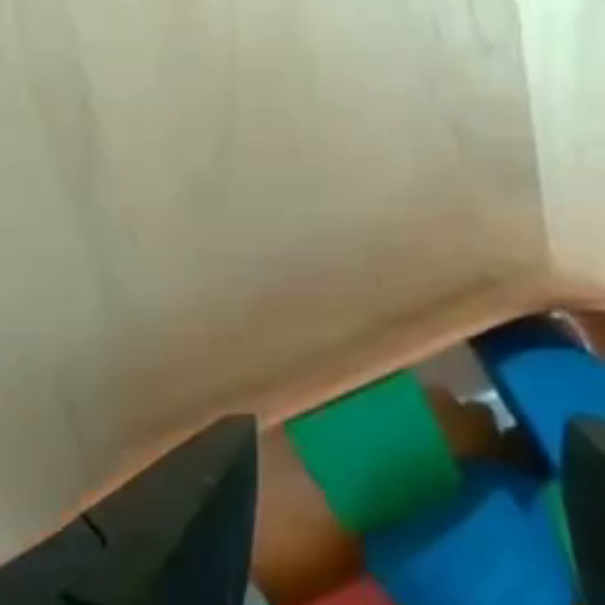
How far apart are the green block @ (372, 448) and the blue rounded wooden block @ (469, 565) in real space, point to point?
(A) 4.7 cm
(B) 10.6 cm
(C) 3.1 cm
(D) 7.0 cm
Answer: (C) 3.1 cm
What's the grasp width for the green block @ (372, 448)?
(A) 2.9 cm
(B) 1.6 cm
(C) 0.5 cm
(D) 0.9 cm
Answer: (A) 2.9 cm
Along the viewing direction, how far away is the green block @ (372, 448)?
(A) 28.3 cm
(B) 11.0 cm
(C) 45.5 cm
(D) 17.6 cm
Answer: (D) 17.6 cm
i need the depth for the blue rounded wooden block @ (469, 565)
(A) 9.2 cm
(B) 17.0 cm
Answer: (B) 17.0 cm
